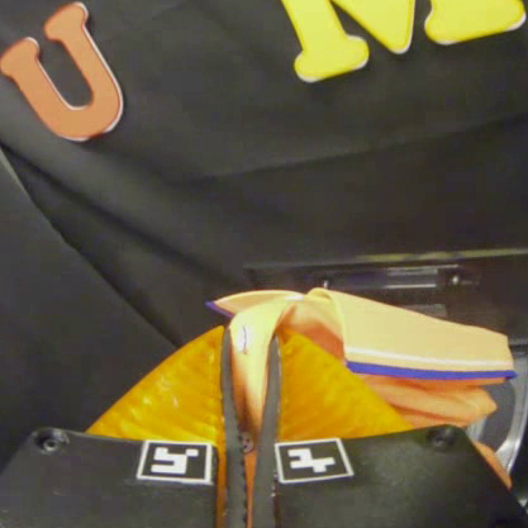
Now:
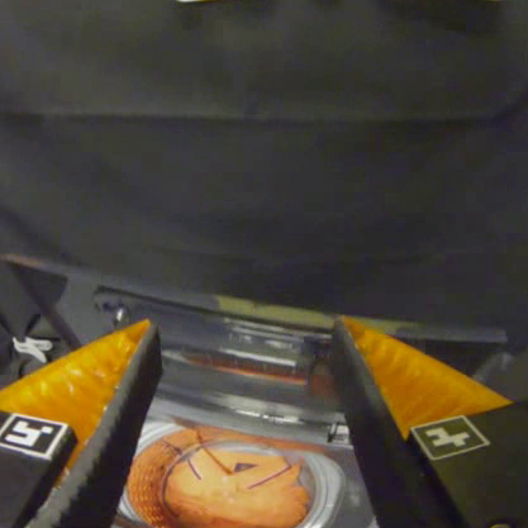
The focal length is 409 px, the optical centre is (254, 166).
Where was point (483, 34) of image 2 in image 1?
[516, 48]
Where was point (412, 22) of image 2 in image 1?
[464, 54]
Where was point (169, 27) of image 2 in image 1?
[303, 99]
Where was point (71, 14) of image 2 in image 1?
[230, 101]
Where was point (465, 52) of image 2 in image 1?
[508, 70]
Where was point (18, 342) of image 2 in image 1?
hidden
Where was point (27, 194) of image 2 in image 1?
[212, 238]
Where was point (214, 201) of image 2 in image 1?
[366, 214]
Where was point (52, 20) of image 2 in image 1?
[215, 107]
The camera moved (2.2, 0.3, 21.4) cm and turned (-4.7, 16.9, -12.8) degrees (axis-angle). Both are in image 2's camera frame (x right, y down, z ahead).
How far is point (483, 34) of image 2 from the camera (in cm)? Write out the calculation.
Match in image 1: (516, 48)
Lens distortion: too large to triangulate
Depth ≈ 38.2 cm
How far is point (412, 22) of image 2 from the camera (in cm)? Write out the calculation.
Match in image 1: (464, 54)
Lens distortion: too large to triangulate
Depth ≈ 39.0 cm
